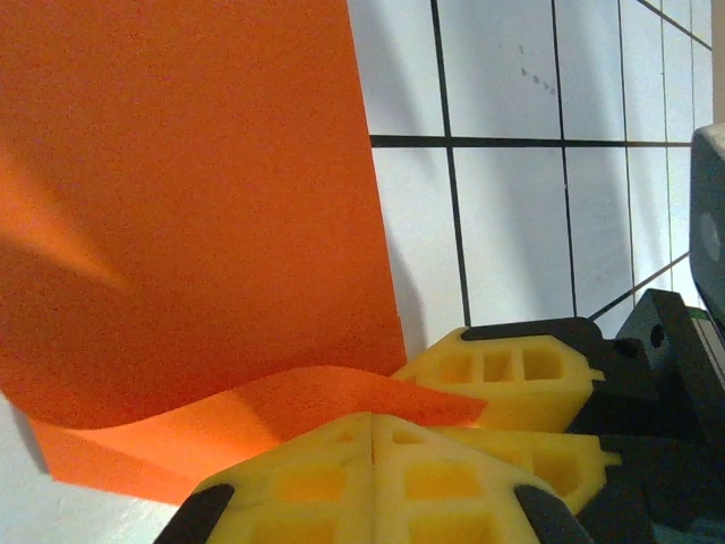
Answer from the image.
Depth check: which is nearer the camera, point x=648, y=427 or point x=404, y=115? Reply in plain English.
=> The nearer one is point x=648, y=427.
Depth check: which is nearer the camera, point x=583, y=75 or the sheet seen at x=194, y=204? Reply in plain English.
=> The nearer one is the sheet seen at x=194, y=204.
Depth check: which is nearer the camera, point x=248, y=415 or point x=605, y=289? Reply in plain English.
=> The nearer one is point x=248, y=415.
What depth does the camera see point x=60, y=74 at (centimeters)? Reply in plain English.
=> 8 centimeters from the camera.
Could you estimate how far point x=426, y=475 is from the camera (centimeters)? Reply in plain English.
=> 7 centimeters, roughly.
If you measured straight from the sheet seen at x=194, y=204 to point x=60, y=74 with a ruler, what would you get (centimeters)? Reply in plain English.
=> That's roughly 3 centimeters.
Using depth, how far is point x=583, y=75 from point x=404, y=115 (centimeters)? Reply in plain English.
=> It's about 16 centimeters.
